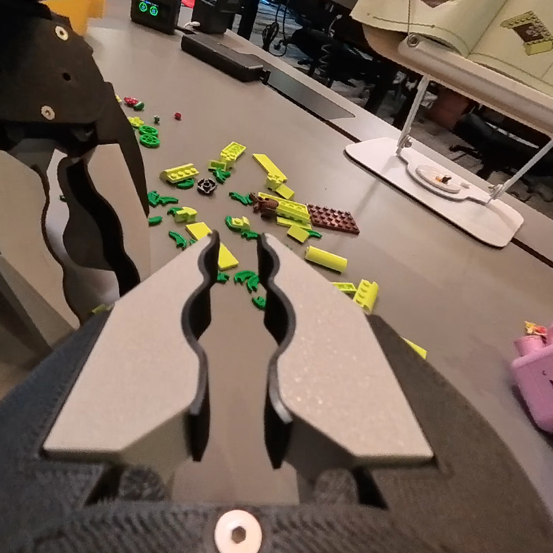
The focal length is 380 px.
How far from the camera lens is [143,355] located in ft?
0.261

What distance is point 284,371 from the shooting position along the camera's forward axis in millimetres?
79

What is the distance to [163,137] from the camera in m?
0.371

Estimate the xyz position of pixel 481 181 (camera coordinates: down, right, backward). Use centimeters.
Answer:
(-14.5, 30.7, -62.4)

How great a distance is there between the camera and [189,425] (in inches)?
2.72

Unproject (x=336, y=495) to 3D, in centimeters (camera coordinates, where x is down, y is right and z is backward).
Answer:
(3.3, 0.8, -5.9)

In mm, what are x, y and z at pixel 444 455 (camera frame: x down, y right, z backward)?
(30, 27, -67)

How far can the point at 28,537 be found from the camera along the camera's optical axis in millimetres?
50

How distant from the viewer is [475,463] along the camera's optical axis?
0.218 ft

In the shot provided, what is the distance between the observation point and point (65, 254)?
221 mm

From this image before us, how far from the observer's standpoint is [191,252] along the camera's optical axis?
0.382ft

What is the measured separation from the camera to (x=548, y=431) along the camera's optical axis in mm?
261

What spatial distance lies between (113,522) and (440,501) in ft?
0.154
